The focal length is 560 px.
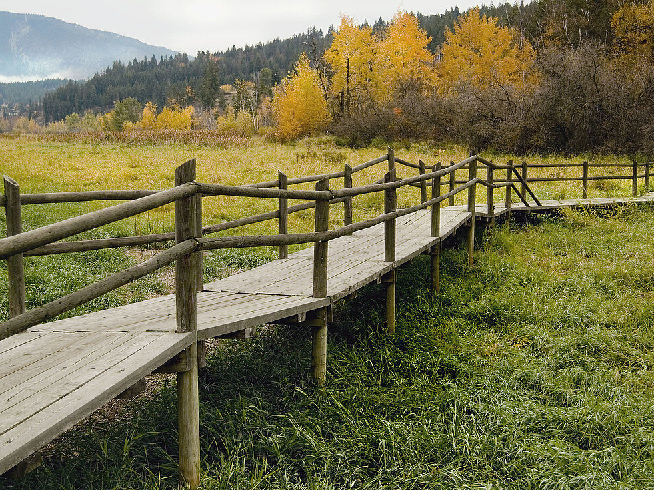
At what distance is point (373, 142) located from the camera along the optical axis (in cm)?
3040

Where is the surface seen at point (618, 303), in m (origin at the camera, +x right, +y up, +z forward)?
(3.55, -0.72, 6.85)

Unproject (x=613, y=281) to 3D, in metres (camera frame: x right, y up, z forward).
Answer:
(3.84, -0.50, 7.53)

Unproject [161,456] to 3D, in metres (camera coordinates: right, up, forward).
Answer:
(-1.10, -1.41, 3.76)

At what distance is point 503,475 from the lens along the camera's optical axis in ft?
13.0

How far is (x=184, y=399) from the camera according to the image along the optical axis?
3385 mm

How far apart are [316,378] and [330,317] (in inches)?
20.8

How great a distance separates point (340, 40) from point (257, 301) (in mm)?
38059

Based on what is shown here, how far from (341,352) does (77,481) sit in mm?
2686

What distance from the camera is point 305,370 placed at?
507 cm

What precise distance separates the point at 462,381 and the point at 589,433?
1176 millimetres

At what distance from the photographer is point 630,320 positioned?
640cm

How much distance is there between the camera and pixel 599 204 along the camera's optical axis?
40.2 feet

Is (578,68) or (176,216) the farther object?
(578,68)

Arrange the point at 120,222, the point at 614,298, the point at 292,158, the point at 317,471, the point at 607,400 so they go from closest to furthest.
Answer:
the point at 317,471 → the point at 607,400 → the point at 614,298 → the point at 120,222 → the point at 292,158

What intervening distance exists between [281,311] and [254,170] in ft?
46.7

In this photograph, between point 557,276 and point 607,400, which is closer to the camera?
point 607,400

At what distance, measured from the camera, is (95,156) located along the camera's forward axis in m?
22.0

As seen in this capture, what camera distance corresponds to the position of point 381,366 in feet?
17.8

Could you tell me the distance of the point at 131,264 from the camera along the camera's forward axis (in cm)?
836

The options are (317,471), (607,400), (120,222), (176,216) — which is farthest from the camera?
(120,222)

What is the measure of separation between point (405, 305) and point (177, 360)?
13.1 feet

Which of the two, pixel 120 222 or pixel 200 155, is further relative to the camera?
pixel 200 155
